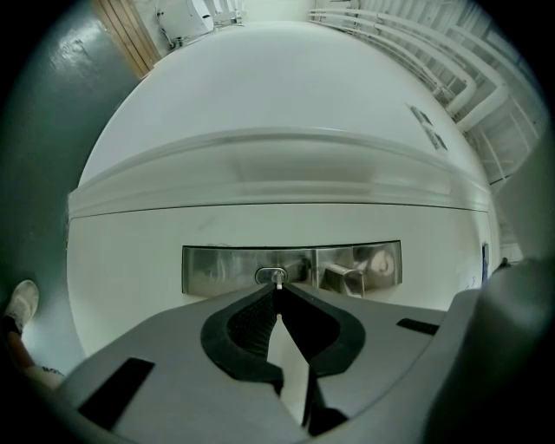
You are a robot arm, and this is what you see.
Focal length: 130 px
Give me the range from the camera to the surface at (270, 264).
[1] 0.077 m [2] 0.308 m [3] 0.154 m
[3]

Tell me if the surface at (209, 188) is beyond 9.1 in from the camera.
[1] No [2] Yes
[1]

